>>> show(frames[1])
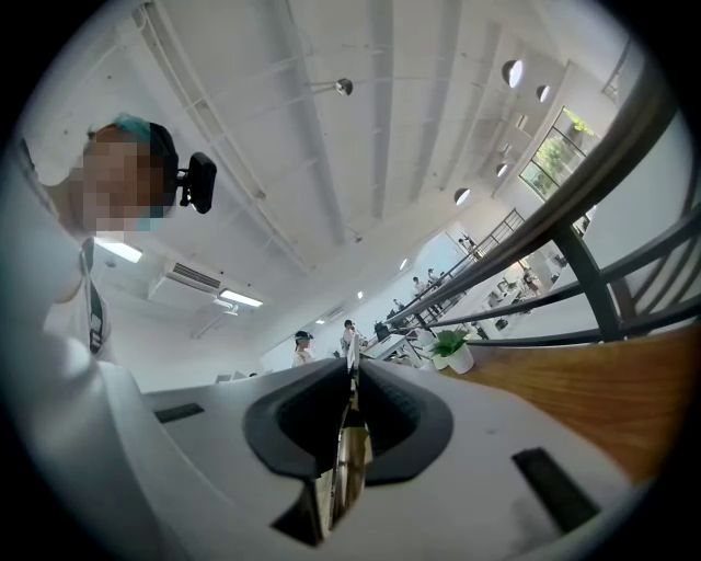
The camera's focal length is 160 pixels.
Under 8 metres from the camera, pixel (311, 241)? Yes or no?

yes

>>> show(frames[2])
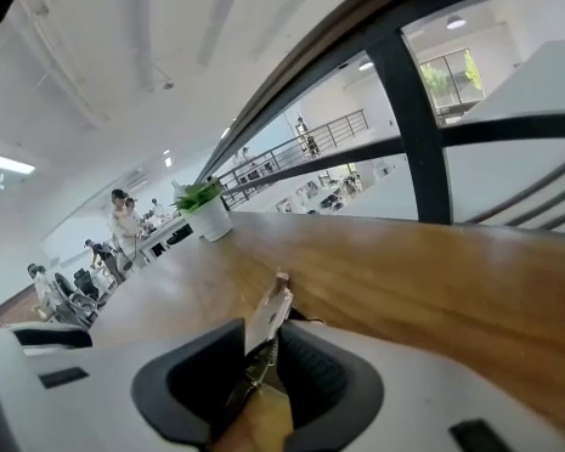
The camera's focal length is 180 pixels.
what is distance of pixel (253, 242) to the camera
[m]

0.35 metres

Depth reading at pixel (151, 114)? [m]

3.00 metres

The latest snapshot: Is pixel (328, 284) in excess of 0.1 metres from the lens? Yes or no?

yes

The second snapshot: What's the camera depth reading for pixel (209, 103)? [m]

3.62 metres

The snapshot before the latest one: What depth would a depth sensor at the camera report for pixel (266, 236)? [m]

3.09 metres

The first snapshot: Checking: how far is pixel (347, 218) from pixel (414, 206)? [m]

2.34 metres

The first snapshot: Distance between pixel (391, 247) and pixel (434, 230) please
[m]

1.45 metres

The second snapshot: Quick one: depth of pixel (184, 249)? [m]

0.56 metres

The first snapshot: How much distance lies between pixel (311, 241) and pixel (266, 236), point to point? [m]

1.22 metres

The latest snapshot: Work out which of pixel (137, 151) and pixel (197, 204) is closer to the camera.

pixel (197, 204)

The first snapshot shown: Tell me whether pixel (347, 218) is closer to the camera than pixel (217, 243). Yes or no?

no

